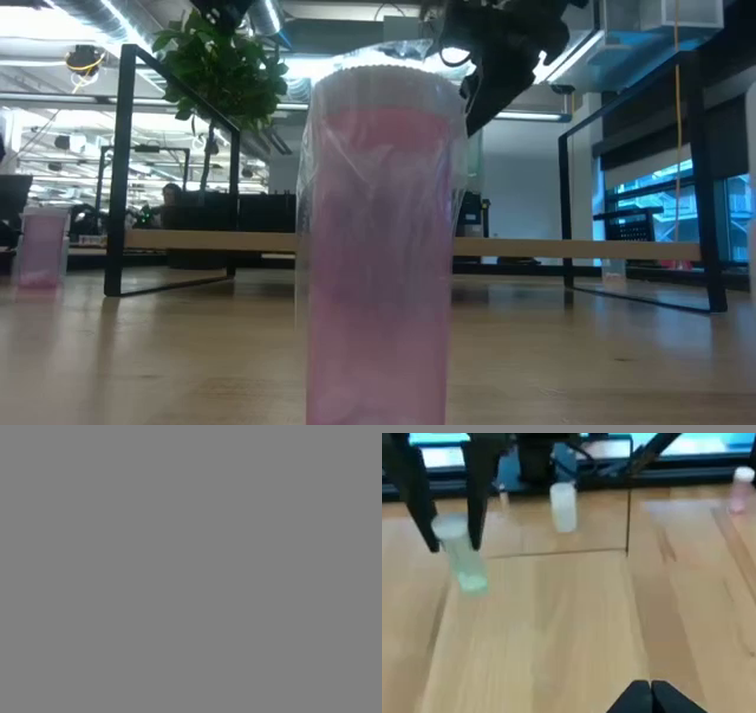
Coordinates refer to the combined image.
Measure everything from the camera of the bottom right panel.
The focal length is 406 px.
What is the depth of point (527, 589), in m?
0.432
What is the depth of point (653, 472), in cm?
66.9
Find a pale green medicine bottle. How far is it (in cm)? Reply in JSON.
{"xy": [469, 562], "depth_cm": 30.2}
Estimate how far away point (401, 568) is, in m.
0.524
